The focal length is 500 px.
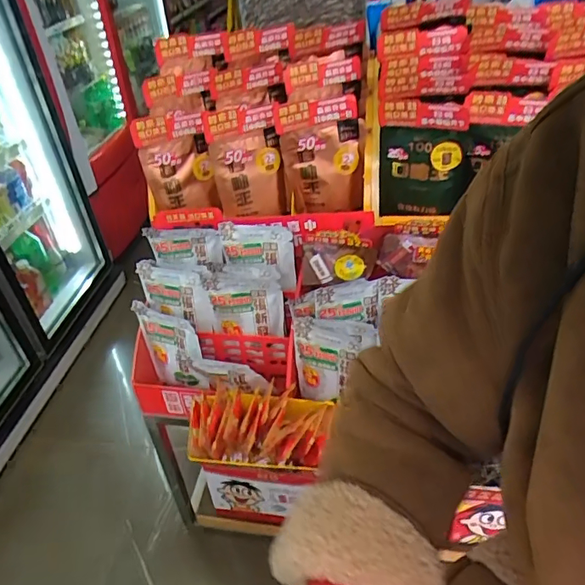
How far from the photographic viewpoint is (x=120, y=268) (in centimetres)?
217.0

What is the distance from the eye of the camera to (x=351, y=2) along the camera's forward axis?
0.946 meters

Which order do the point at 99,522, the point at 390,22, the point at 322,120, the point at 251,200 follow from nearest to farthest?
the point at 390,22, the point at 322,120, the point at 251,200, the point at 99,522

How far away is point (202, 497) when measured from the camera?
4.393ft

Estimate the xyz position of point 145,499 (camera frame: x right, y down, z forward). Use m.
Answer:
(-0.456, 0.644, 1.539)

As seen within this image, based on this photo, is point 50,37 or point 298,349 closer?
point 298,349

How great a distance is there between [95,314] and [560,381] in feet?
6.615

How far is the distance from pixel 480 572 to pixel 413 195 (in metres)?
0.718

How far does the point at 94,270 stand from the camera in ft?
6.772

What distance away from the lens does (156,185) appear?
41.58 inches

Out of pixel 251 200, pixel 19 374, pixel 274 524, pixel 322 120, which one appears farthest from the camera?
pixel 19 374

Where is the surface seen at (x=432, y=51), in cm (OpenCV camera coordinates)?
(24.6, -42.4, 88.9)

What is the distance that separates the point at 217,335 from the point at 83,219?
124.7cm

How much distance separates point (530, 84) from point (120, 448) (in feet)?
4.827

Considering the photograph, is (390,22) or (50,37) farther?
(50,37)

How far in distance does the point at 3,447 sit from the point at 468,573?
4.981 ft

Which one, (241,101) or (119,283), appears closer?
(241,101)

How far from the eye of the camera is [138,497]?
1531 millimetres

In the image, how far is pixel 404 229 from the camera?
0.944 m

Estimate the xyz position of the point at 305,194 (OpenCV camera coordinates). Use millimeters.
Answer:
(26, -202, 1039)

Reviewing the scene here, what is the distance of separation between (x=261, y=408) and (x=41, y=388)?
1134 millimetres

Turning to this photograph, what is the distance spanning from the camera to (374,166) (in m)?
0.972

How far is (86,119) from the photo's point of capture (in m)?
2.180
